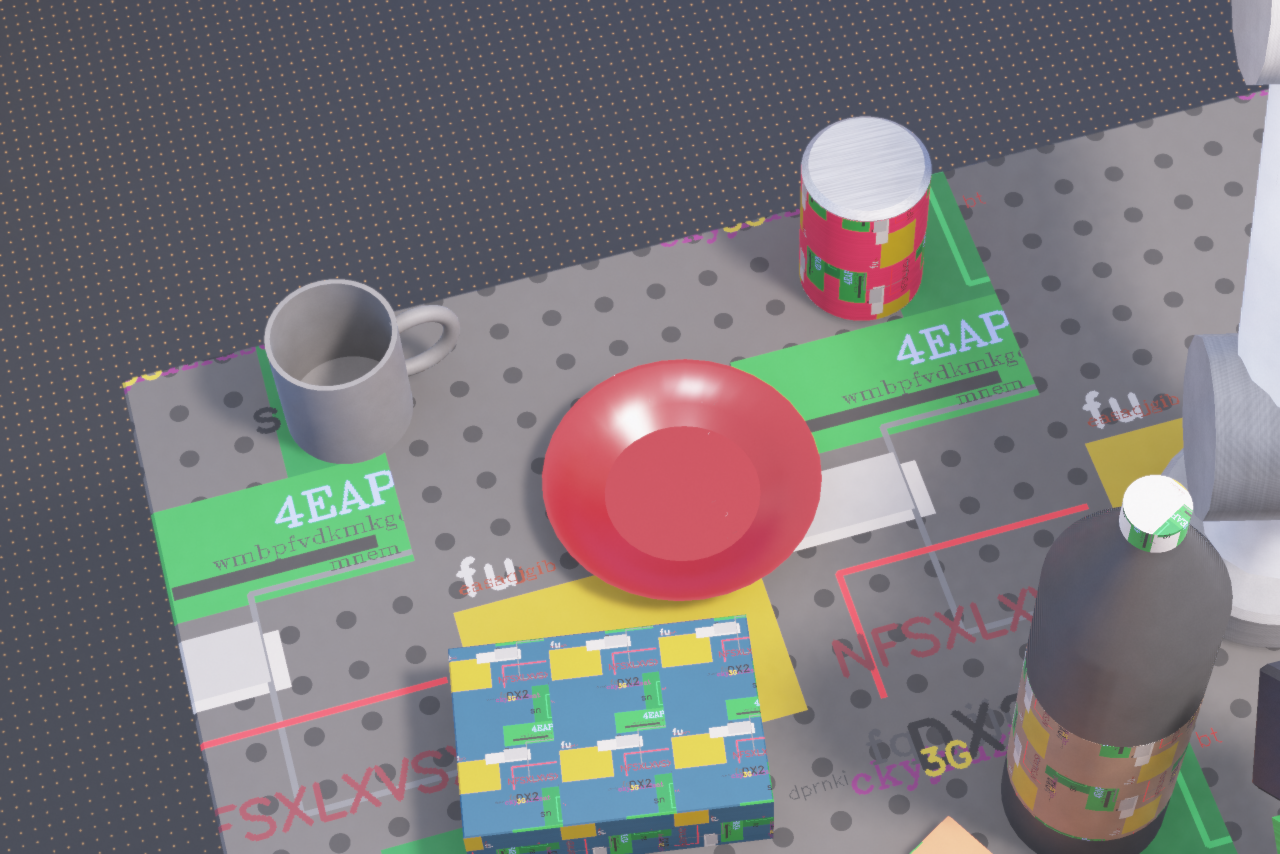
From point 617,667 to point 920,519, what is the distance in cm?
21.1

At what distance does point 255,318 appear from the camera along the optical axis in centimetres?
243.7

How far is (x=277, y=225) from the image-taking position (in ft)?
8.17

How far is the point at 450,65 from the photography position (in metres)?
2.58

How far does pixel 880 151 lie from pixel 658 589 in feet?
0.92

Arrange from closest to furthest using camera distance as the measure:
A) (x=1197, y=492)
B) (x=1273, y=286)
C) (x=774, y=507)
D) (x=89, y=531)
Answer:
(x=1273, y=286), (x=1197, y=492), (x=774, y=507), (x=89, y=531)

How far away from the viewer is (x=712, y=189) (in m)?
2.49

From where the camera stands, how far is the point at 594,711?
4.610 feet

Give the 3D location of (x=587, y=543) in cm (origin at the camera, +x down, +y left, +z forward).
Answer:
(6.6, 3.0, 149.7)

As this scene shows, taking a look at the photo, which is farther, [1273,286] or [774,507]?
[774,507]

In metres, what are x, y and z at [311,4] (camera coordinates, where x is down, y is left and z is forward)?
(-0.417, 0.325, 2.630)

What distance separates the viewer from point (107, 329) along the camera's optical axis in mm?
2437

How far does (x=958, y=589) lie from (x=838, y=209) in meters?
0.22

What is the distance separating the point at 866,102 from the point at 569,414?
1.08 metres

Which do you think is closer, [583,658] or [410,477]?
[583,658]

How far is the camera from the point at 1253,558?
1.44m

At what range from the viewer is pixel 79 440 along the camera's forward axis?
2.38 m
